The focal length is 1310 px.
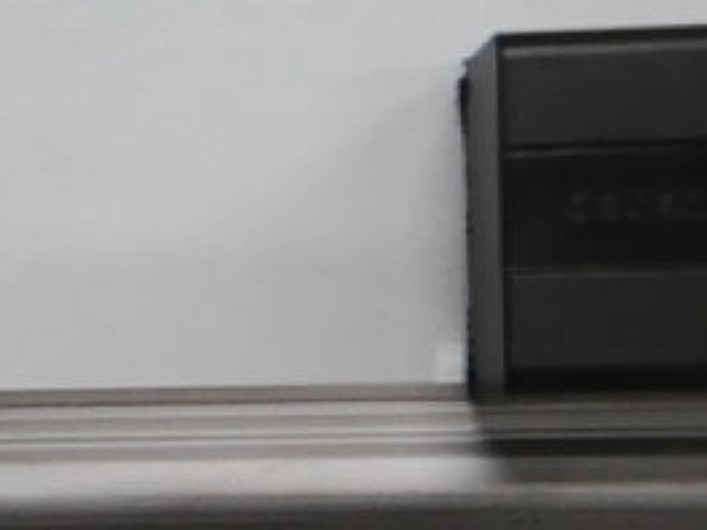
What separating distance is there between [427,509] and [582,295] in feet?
0.146

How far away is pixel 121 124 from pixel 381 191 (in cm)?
4.2

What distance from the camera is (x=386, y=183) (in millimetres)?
205

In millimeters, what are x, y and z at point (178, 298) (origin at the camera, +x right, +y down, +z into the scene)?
(-28, 5, 205)

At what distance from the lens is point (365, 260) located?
205 mm

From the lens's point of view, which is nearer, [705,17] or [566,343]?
[566,343]

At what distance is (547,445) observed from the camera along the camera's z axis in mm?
199

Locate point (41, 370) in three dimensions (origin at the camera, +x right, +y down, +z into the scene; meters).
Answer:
(-0.050, 0.017, 0.205)

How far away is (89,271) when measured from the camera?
0.674 ft

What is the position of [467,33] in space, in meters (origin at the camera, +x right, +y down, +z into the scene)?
(0.017, -0.035, 0.206)

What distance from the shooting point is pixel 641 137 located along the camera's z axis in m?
0.181

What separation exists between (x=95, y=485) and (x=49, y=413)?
0.045 feet

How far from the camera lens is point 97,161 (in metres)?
0.206

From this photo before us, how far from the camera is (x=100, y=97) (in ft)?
0.676

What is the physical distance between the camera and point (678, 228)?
181 mm

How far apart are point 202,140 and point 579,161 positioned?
6.0 centimetres

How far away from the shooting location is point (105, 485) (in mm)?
201

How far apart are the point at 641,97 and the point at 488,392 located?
47 millimetres

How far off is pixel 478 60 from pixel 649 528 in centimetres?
7.8
